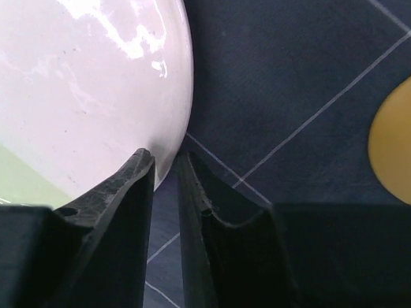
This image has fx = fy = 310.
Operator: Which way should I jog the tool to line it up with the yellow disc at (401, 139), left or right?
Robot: right
